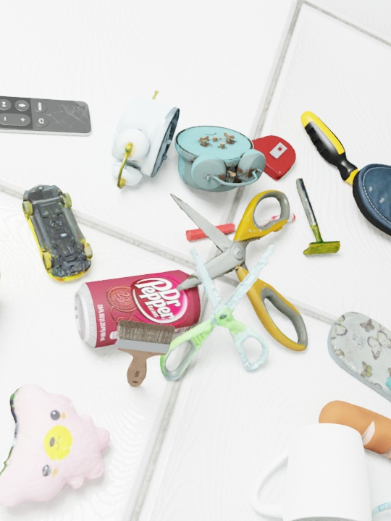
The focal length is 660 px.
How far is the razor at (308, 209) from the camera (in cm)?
80.7
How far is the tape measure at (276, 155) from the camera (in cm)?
83.0
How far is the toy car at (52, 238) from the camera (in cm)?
67.4
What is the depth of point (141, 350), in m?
0.582
